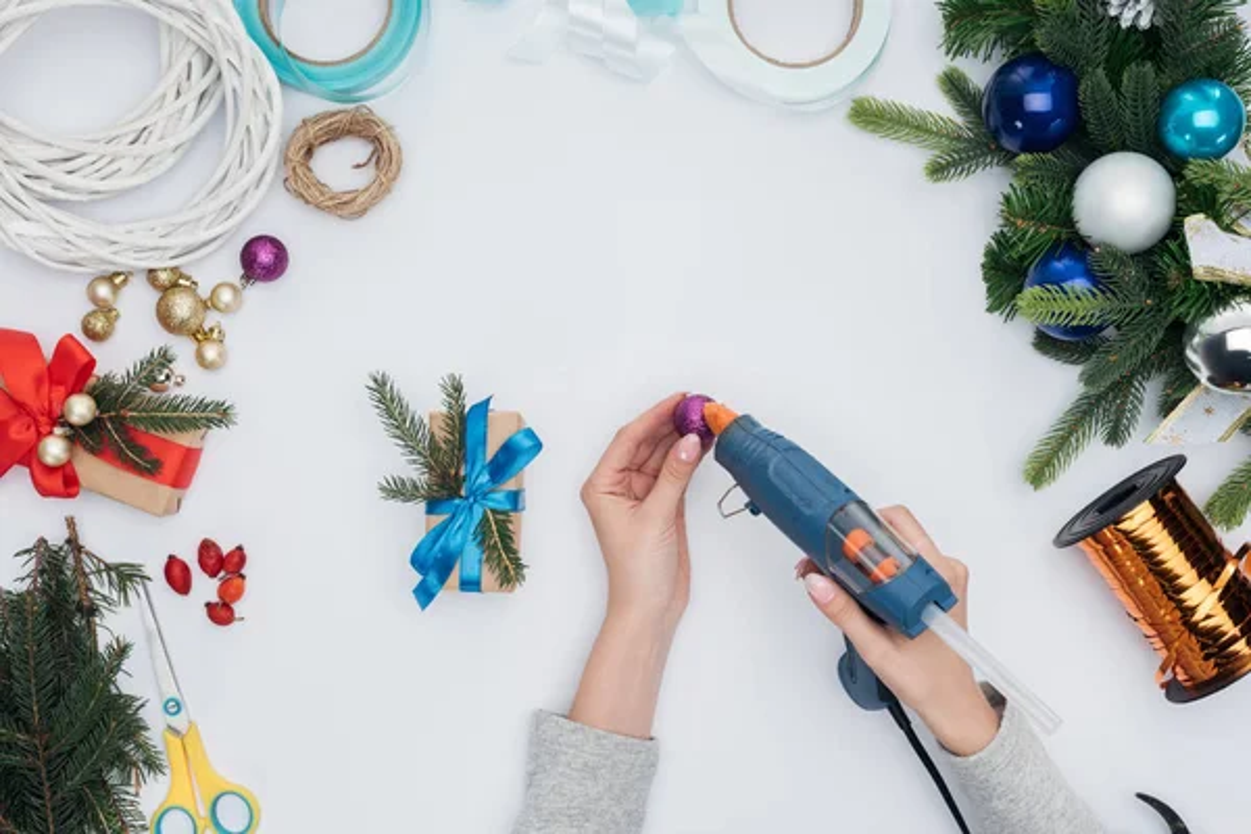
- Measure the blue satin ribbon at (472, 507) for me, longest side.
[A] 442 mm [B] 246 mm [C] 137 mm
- [C]
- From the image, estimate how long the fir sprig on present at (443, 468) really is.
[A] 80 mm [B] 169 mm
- [B]
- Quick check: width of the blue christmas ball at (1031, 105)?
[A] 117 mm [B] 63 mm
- [B]
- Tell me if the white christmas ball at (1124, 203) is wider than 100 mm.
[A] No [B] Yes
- [A]
